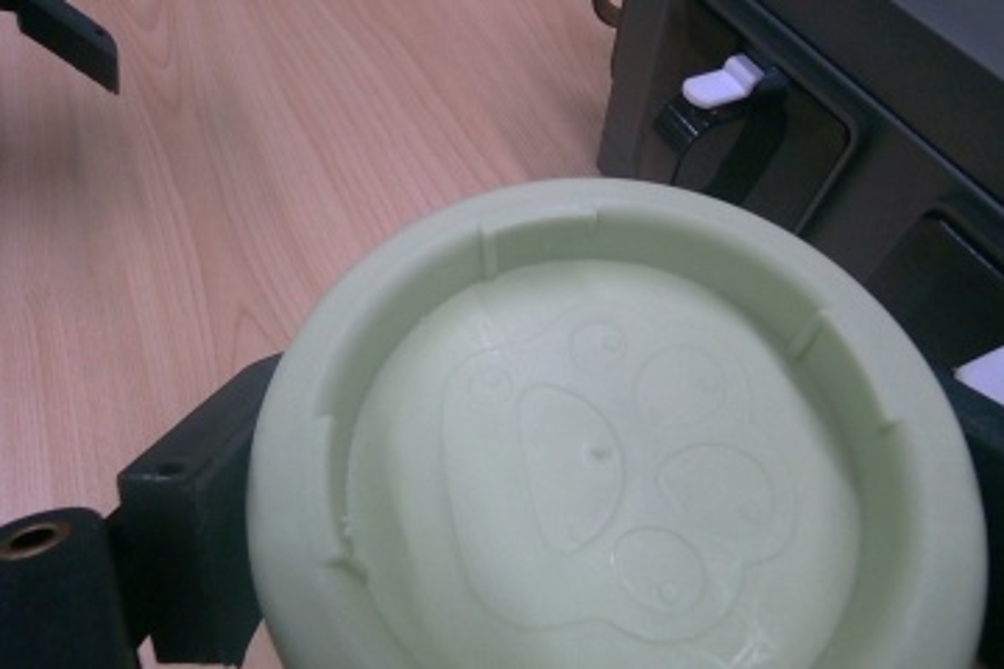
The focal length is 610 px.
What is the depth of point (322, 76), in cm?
33.4
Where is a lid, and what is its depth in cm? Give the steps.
Location: (612, 464)
Endpoints: (260, 423), (955, 423)
Span in the image = 955 - 260 = 695 px
True span ~ 7.5 cm
Distance from the camera = focal length * true span / span in the image = 610 * 7.5 / 695 = 6.6 cm
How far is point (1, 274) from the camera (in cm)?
25.1
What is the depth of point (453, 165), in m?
0.301
